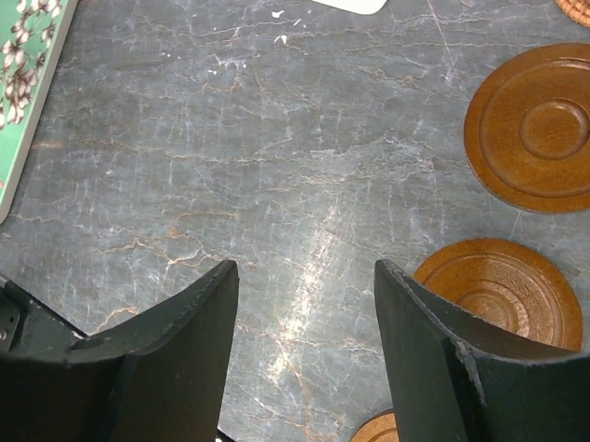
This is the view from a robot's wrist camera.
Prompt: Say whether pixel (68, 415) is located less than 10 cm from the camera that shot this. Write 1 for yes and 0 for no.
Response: 1

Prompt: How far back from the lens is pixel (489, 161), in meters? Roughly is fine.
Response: 0.26 m.

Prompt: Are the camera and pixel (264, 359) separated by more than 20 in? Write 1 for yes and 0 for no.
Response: 0

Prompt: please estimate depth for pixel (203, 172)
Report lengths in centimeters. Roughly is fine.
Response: 37 cm.

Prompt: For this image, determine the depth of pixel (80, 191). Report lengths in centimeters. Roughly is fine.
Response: 43 cm.

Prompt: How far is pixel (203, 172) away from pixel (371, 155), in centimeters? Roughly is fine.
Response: 15 cm.

